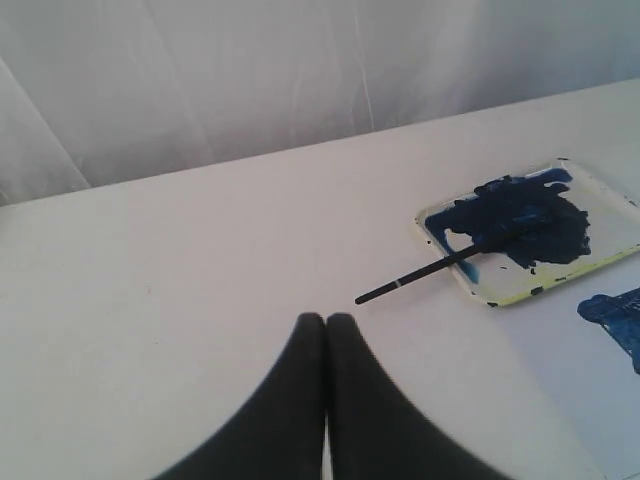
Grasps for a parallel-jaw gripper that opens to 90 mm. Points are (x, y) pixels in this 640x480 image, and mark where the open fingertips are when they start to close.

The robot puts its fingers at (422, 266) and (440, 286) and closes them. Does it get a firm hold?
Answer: Yes

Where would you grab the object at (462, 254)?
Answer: [[415, 266], [435, 290]]

